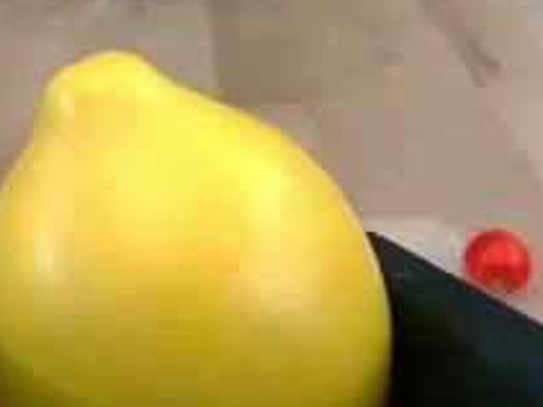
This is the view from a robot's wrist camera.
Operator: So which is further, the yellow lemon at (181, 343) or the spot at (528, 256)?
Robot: The spot at (528, 256).
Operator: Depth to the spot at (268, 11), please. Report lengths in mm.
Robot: 556 mm.
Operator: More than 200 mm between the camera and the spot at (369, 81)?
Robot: Yes.
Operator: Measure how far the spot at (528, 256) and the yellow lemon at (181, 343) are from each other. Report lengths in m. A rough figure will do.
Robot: 0.30 m.
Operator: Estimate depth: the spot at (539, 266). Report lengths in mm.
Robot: 375 mm.
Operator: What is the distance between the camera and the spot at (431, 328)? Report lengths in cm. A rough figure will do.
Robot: 9 cm.
